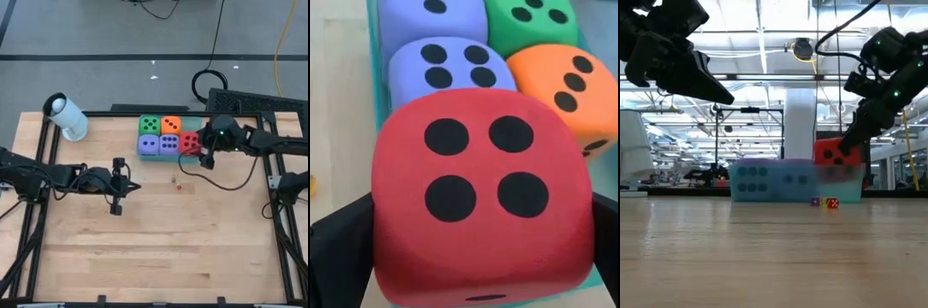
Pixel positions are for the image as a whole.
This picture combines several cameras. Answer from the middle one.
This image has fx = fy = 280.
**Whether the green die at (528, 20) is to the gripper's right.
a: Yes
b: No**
a

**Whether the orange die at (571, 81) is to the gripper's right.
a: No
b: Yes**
b

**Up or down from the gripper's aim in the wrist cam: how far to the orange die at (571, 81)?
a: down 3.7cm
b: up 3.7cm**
b

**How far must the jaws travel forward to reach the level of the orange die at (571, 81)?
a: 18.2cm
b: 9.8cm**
b

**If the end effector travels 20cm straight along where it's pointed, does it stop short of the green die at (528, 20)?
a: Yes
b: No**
b

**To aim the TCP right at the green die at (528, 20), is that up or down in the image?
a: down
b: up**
b

